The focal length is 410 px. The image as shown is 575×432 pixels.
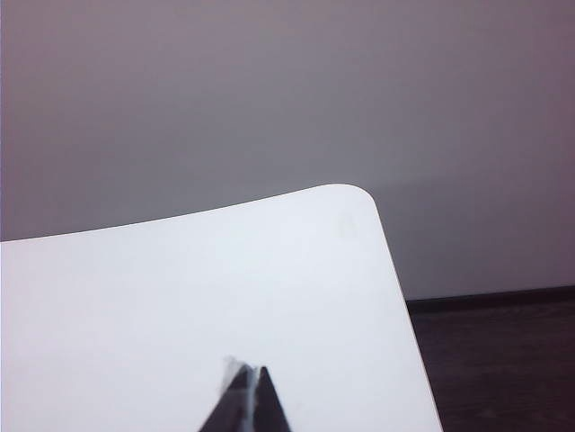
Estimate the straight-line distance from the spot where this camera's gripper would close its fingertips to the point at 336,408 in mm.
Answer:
216

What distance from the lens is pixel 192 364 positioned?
13.04 inches

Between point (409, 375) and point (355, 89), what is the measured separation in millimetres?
579

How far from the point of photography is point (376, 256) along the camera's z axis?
39.1cm

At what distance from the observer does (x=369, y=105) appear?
0.776 meters

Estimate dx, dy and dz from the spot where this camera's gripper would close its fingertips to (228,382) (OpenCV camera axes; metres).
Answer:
(-0.040, 0.091, 0.216)

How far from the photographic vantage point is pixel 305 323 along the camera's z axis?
13.56 inches

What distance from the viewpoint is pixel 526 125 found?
0.802 m

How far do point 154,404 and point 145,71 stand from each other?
604mm

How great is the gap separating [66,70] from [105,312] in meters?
0.538

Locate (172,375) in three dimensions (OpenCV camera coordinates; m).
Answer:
(-0.096, 0.128, 0.326)

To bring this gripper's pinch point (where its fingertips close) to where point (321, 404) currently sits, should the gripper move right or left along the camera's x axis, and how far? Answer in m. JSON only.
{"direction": "right", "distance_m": 0.029}

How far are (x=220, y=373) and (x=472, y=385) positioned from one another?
0.917 m

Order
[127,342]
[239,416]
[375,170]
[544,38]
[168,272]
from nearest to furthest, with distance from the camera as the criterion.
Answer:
[239,416] → [127,342] → [168,272] → [544,38] → [375,170]

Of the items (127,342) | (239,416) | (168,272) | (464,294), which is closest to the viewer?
(239,416)

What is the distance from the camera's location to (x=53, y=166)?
85.6 centimetres

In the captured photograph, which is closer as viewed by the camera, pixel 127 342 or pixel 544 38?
pixel 127 342

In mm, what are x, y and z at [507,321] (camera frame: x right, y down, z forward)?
(597, 297, 1143)

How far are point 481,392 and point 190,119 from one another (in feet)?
3.056

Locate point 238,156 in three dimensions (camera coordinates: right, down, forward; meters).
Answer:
(-0.111, -0.120, 0.840)

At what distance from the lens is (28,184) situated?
2.894 ft

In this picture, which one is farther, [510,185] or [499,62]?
[510,185]

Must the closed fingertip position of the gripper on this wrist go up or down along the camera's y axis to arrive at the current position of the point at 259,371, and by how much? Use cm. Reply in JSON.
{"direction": "down", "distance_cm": 8.3}

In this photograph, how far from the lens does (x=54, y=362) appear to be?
0.353 metres

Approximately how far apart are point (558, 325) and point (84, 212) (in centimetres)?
124.1

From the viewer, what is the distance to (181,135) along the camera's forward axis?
31.96 inches

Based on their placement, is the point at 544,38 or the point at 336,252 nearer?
the point at 336,252
